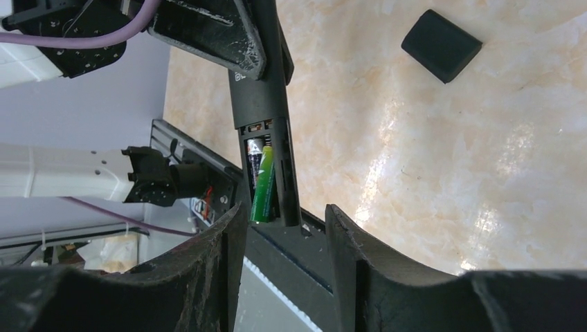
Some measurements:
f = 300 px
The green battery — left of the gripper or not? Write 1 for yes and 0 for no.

1

